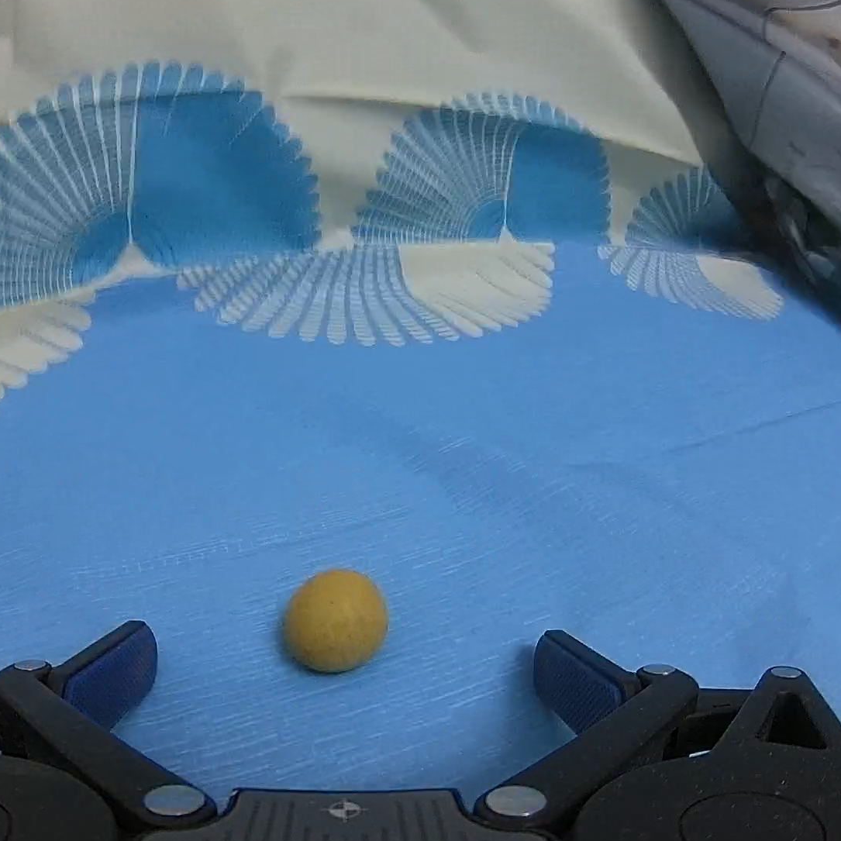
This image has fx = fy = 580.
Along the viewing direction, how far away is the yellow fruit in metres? 0.136 m
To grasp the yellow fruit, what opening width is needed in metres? 0.026 m
